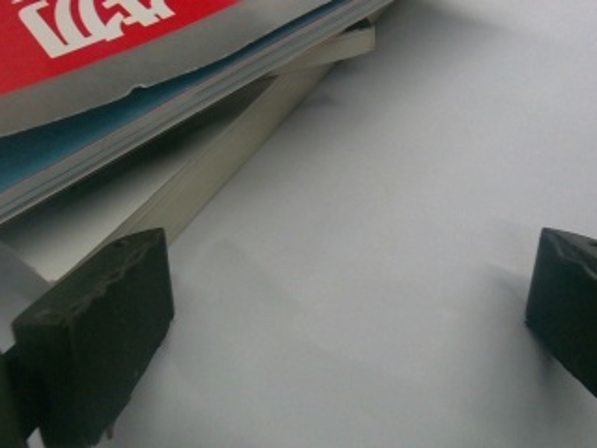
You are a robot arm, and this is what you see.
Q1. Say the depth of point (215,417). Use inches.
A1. 3.5 in.

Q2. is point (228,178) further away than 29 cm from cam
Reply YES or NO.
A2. NO.

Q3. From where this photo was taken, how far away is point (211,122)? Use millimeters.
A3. 103 mm.

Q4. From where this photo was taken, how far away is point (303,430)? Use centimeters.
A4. 8.7 cm.

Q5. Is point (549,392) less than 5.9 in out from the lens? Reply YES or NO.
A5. YES.

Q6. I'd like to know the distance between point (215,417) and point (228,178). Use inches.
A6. 2.4 in.

